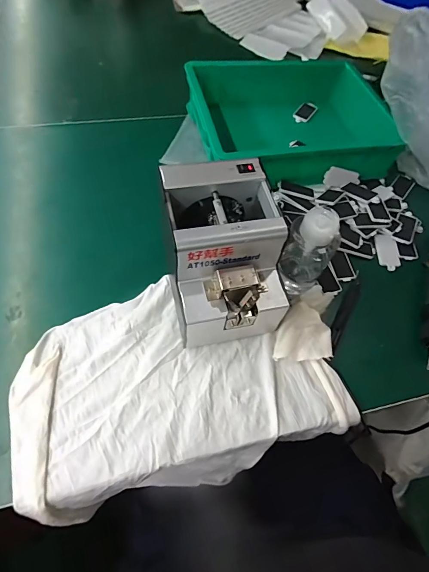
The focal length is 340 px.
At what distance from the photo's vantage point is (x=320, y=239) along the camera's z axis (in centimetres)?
39.0

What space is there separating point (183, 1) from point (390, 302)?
2.914ft

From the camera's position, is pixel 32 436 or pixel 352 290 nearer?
pixel 32 436

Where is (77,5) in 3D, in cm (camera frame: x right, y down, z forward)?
(-37.3, -76.4, 93.2)

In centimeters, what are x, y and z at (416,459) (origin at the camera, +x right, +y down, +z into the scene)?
(48.7, 41.7, 82.4)

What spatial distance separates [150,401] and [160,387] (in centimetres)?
2.0

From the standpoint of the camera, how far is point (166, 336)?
0.44 meters

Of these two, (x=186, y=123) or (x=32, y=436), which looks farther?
(x=186, y=123)

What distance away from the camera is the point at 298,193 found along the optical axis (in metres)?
0.56

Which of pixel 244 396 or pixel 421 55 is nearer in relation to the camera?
pixel 244 396

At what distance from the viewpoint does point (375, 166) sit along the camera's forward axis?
597mm

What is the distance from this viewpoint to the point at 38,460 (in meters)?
0.36

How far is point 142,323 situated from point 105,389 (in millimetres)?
91

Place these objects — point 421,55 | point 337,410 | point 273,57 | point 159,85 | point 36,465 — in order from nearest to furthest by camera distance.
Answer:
point 36,465 → point 337,410 → point 421,55 → point 159,85 → point 273,57

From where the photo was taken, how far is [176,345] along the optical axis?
0.44 meters

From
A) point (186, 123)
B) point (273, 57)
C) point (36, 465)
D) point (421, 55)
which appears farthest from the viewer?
point (273, 57)

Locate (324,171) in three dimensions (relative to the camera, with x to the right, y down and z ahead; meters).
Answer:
(0.184, -0.191, 0.574)

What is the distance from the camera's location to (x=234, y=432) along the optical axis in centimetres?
39.6

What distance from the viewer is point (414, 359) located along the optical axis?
454 mm

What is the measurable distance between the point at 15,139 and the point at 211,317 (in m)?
0.50

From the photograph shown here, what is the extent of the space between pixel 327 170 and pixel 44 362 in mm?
513

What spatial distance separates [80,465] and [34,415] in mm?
76

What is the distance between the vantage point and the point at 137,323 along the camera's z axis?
447mm
